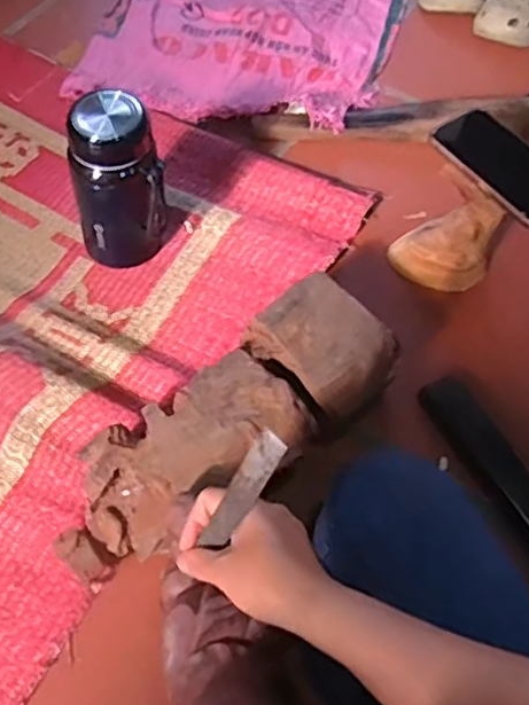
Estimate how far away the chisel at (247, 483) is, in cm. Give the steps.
Edge pixels: (277, 435), (208, 549)
Actual size ~ 9.1 cm
Size in the image = sqrt((277 - 208)**2 + (549 - 435)**2) = 133 px
Focal length ~ 700 px
Depth = focal length * actual size / size in the image = 700 * 9.1 / 133 = 47.9 cm
